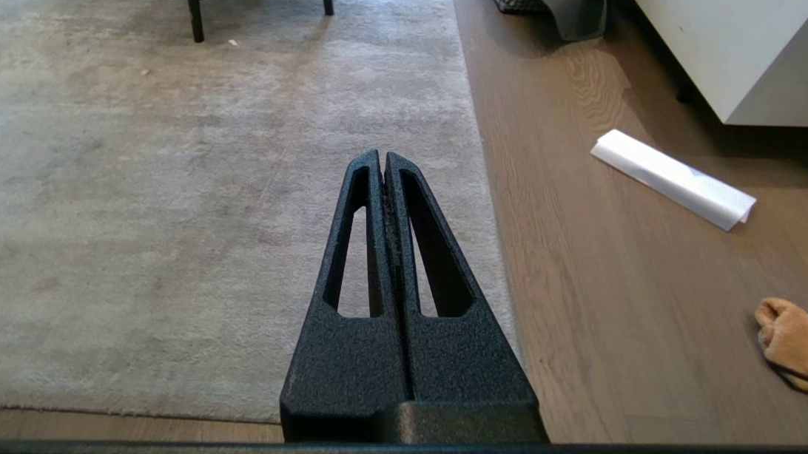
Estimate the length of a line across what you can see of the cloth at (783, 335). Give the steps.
True size ≈ 12.3 cm
Edge pixels: (783, 299), (783, 377)
Apparent size = 377 - 299 = 78 px
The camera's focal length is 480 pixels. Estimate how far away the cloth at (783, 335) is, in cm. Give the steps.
Distance = focal length * true size / apparent size = 480 * 12.3 / 78 = 75.7 cm
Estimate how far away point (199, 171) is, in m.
1.03
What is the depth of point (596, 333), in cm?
79.4
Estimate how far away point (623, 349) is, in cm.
77.5
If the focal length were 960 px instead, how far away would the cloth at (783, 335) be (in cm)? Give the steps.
Distance = focal length * true size / apparent size = 960 * 12.3 / 78 = 151.4 cm
